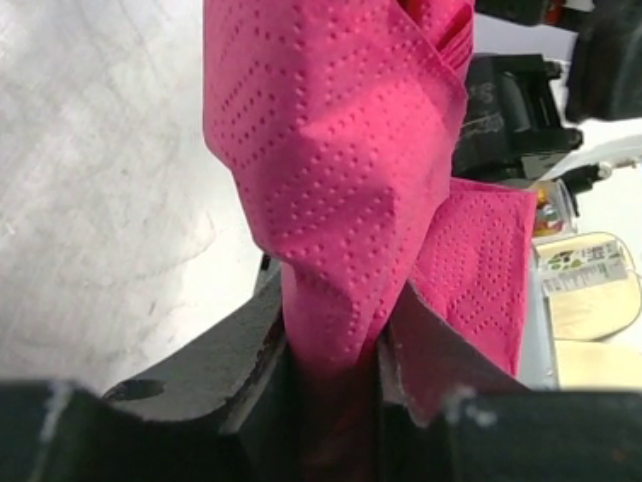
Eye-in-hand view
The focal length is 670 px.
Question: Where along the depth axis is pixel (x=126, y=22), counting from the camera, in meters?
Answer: The distance between the lens and pixel (x=126, y=22) is 0.315 m.

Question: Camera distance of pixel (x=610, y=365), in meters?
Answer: The camera depth at pixel (x=610, y=365) is 2.098 m.

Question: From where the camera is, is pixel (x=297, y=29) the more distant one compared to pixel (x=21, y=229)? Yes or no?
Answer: No

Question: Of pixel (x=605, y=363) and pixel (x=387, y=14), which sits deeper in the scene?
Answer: From the camera's viewpoint, the farther of pixel (x=605, y=363) and pixel (x=387, y=14) is pixel (x=605, y=363).

